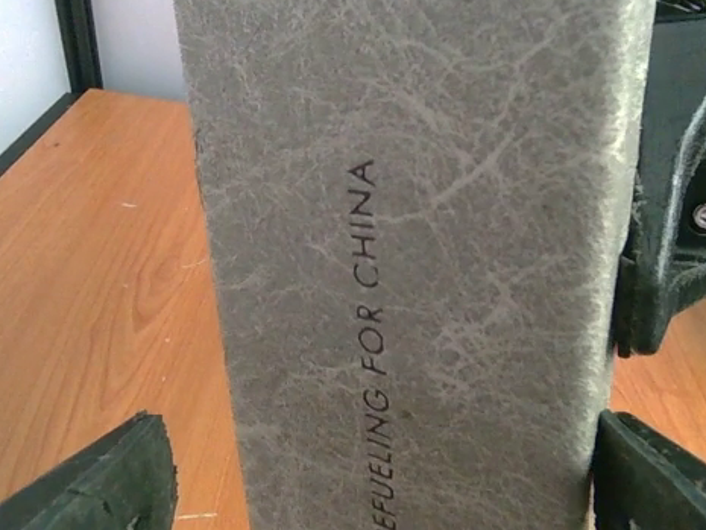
Operator: From the camera, how far is point (647, 459)?
Options: 7.4 cm | 4.0 cm
Robot: 7.4 cm
Operator: From where this photo was taken, how far away is point (585, 479)?
Options: 18.3 cm | 38.5 cm | 8.7 cm | 4.2 cm
Robot: 8.7 cm
Operator: camera to point (557, 108) distance pls
Options: 1.8 cm | 6.4 cm | 3.4 cm
Robot: 6.4 cm
Operator: From this vantage point, how far off is point (327, 280)?
Options: 8.5 cm | 15.9 cm
Robot: 8.5 cm
Operator: What's the distance from my viewpoint to point (164, 140)?
Options: 127.4 cm | 246.0 cm | 65.9 cm
Robot: 65.9 cm
Operator: Which is nearer to us in this shot, point (254, 210) or point (477, 28)?
Options: point (477, 28) | point (254, 210)
Robot: point (477, 28)
Operator: Length of the straight line joining point (327, 280) and point (585, 479)?
Options: 3.1 cm | 4.8 cm
Robot: 4.8 cm
